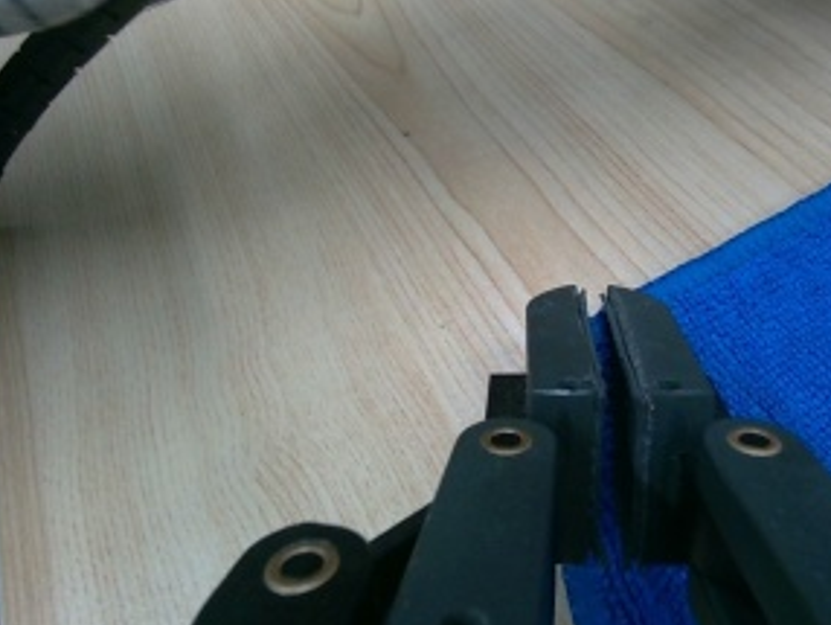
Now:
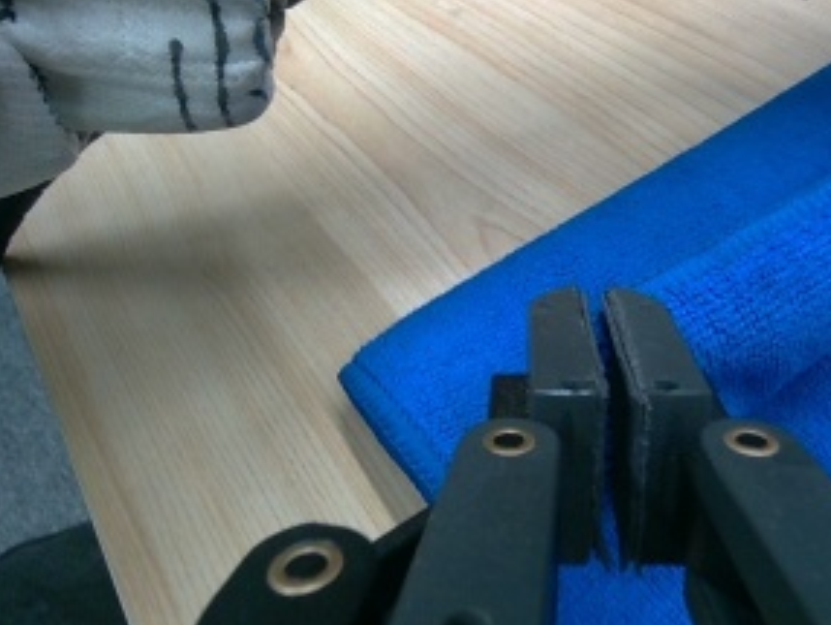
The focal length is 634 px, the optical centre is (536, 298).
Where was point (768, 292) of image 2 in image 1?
moved
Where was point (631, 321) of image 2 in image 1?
on the gripper
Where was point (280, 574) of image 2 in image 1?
on the gripper
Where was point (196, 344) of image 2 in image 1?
hidden
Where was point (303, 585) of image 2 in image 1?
on the gripper
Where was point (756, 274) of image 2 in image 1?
moved
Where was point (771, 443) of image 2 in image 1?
on the gripper
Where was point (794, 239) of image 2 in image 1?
moved
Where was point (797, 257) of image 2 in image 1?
moved
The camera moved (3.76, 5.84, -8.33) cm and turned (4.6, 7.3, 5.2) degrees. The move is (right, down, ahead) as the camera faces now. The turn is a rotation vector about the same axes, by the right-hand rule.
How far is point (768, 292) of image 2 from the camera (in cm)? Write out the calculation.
In image 1: it moved, so can't triangulate
Depth ≈ 13.1 cm
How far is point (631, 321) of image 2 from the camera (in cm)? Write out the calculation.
In image 1: it moves with the camera, so can't triangulate
Depth ≈ 9.5 cm
